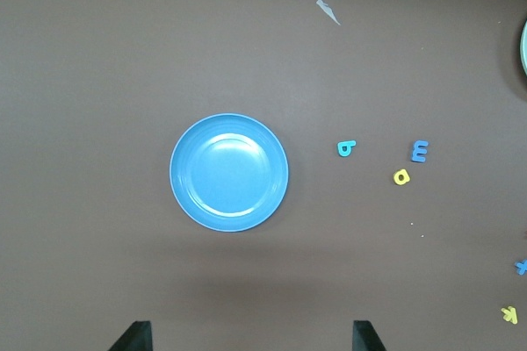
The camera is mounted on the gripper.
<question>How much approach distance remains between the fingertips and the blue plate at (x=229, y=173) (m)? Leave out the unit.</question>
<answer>0.429</answer>
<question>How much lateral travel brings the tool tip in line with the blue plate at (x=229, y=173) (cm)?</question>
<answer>left by 6.8</answer>
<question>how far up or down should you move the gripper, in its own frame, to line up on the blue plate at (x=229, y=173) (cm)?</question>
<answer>up by 7.0</answer>
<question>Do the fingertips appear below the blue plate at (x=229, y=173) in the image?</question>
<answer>yes</answer>
